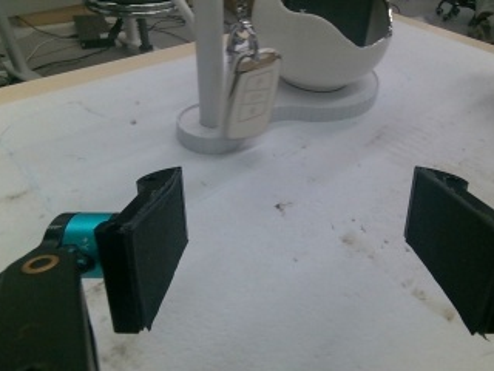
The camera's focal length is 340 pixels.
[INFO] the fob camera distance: 9 inches
